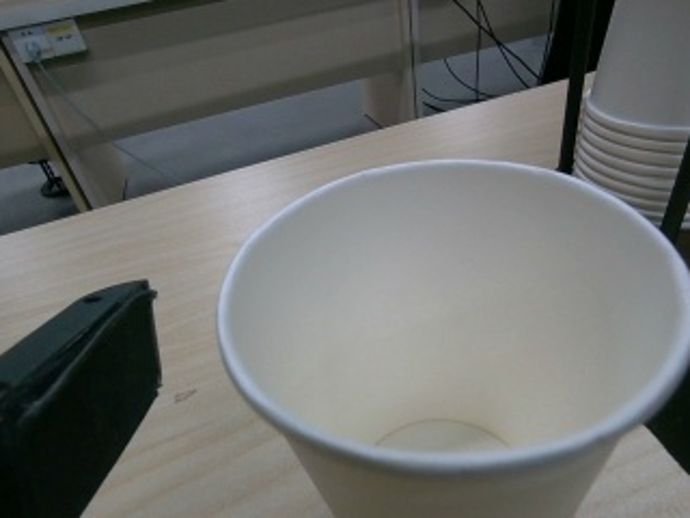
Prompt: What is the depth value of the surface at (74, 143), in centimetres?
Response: 148.4 cm.

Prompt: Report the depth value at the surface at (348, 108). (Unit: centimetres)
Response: 226.7 cm.

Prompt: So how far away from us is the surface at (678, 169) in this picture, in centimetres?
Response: 18.1 cm.

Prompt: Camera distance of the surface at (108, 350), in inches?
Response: 2.8 in.

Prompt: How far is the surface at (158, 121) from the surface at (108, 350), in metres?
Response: 1.598 m.

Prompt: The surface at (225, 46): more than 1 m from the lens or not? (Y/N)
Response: Y.

